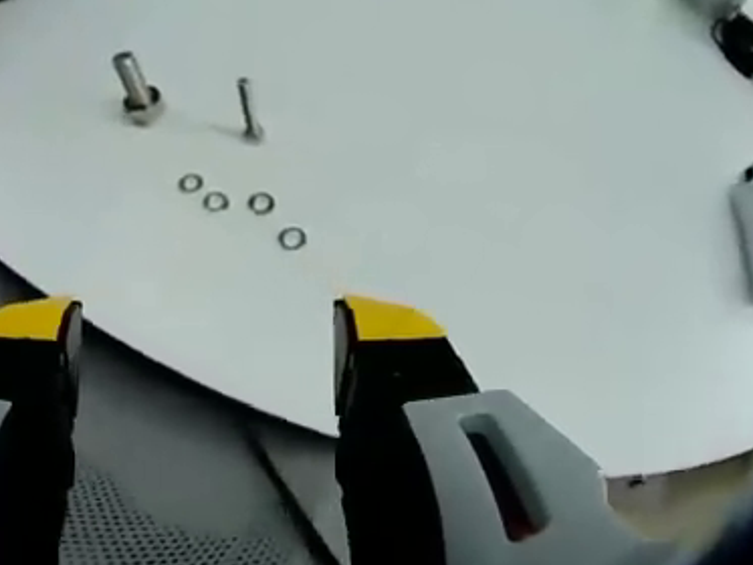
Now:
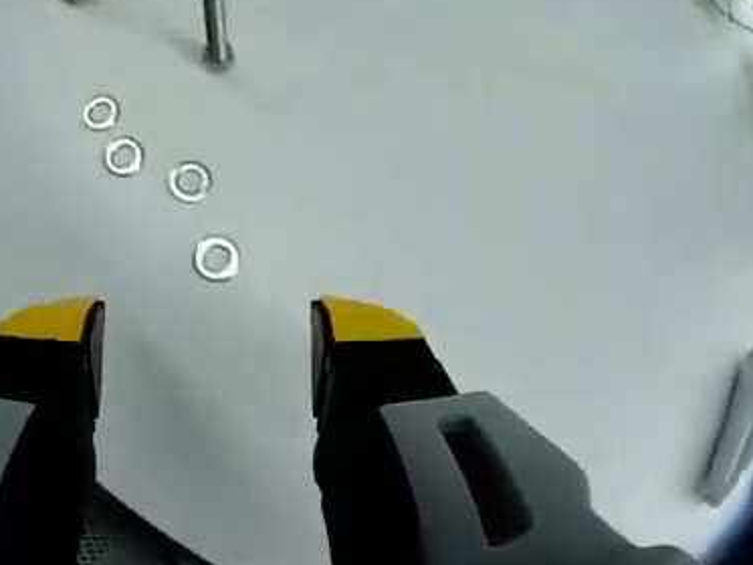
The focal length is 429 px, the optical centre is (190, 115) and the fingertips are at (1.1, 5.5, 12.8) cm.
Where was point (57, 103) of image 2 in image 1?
[155, 187]
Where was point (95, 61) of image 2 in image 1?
[172, 155]
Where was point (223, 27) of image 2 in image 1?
[254, 114]
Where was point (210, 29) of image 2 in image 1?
[248, 116]
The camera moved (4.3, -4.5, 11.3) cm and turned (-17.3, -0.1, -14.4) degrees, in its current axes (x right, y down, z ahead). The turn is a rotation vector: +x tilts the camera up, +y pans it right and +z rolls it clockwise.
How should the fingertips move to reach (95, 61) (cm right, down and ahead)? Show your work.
In image 1: (172, 155)
Lens distortion: small
Without the rotation = (172, 155) rotated by (17.3, 0.1, 14.4) degrees = (179, 20)
Shift in x = 179 - 95 = 84 px
Pixels from centre = 179 - 190 = -11 px
Depth = (focal length · move right - pixels from centre · move ahead) / shift = (429 · 4.3 - (-11) · 11.3) / 84 = (1844.7 - (-124.3)) / 84 = 1969 / 84 = 23.4 cm
Right of the camera = (x - centre x) · depth / focal length = (95 - 190) · 23.4 / 429 = -5.2 cm
Down from the camera = (y - centre y) · depth / focal length = (61 - 115) · 23.4 / 429 = -2.9 cm
Offset = (right, down, depth) - fingertips = (-5.2, -2.9, 23.4) - (1.1, 5.5, 12.8) = (-6.3, -8.4, 10.6) cm
Between the fingers? no
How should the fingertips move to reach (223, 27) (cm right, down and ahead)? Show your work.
In image 1: (254, 114)
Lens distortion: small
Without the rotation = (254, 114) rotated by (17.3, 0.1, 14.4) degrees = (272, -1)
Shift in x = 272 - 223 = 49 px
Pixels from centre = 272 - 190 = 82 px
Depth = (focal length · move right - pixels from centre · move ahead) / shift = (429 · 4.3 - 82 · 11.3) / 49 = (1844.7 - 926.6) / 49 = 918.1 / 49 = 18.7 cm
Right of the camera = (x - centre x) · depth / focal length = (223 - 190) · 18.7 / 429 = 1.4 cm
Down from the camera = (y - centre y) · depth / focal length = (27 - 115) · 18.7 / 429 = -3.8 cm
Offset = (right, down, depth) - fingertips = (1.4, -3.8, 18.7) - (1.1, 5.5, 12.8) = (0.3, -9.3, 5.9) cm
Between the fingers? no
